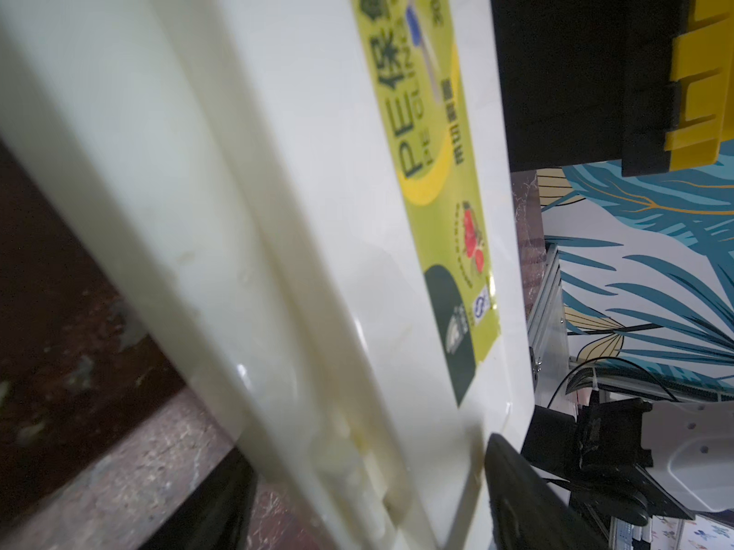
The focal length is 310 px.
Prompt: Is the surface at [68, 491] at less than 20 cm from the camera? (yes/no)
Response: yes

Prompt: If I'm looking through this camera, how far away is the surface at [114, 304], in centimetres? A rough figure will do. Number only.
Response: 9

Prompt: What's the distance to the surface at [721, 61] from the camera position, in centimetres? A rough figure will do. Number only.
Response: 19

